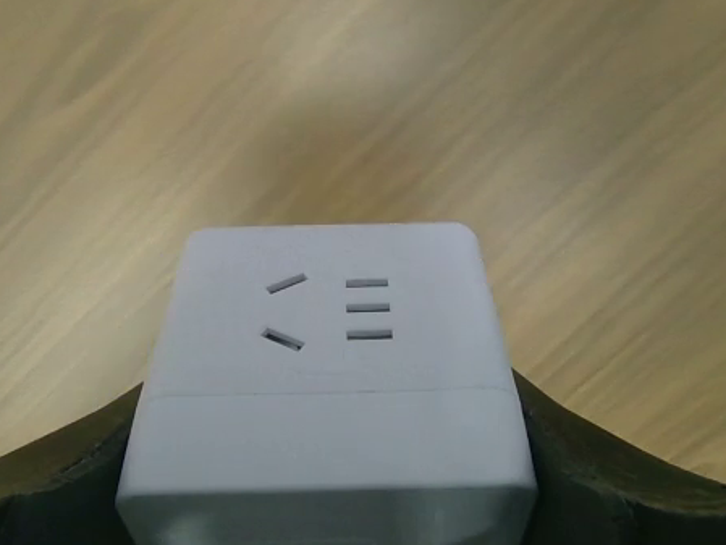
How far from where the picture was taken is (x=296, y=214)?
0.239 meters

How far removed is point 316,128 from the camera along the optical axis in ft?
0.762

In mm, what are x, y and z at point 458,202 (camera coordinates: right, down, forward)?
(36, -26, 241)

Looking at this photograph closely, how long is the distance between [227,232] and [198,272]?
0.49 inches

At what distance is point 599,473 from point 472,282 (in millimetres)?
44

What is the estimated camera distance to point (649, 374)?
0.260 m

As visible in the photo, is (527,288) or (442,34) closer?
(442,34)

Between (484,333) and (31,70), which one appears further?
(31,70)

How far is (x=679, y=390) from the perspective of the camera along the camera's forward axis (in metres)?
0.263

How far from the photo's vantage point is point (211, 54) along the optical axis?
0.225 metres

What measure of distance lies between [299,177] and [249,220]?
0.97 inches

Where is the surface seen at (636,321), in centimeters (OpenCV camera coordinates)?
(10.9, 1.9, 25.5)

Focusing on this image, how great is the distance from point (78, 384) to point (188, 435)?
182 mm

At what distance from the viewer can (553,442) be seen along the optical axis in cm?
9.1

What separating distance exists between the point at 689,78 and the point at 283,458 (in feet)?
0.719

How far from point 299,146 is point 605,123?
0.371 feet

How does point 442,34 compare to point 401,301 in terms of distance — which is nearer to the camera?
point 401,301

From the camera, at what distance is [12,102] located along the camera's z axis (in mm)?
225

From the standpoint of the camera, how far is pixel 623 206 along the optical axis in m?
0.244

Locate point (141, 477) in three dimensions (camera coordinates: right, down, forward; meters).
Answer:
(-0.030, 0.028, 0.085)

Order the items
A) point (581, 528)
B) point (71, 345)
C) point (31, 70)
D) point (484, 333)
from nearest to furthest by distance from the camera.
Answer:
point (581, 528) < point (484, 333) < point (31, 70) < point (71, 345)

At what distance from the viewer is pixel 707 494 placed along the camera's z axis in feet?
0.233

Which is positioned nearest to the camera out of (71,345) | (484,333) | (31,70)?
(484,333)
